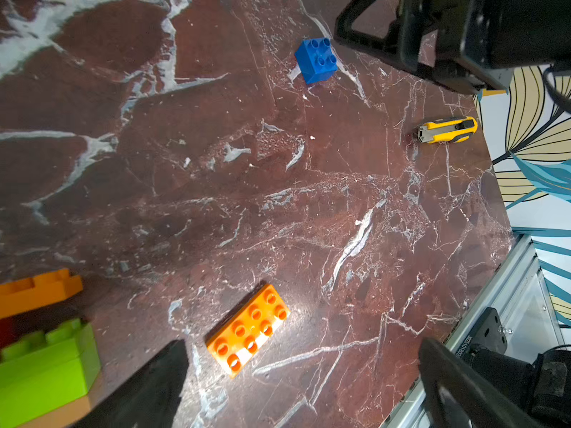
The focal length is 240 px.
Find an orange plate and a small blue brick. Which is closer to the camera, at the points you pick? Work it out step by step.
Orange plate: at (235, 344), depth ≈ 18.5 cm
Small blue brick: at (316, 58), depth ≈ 24.0 cm
Depths: 18.5 < 24.0
Closer: orange plate
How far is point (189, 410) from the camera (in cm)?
17.5
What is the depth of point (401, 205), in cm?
31.2
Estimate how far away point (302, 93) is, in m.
0.252
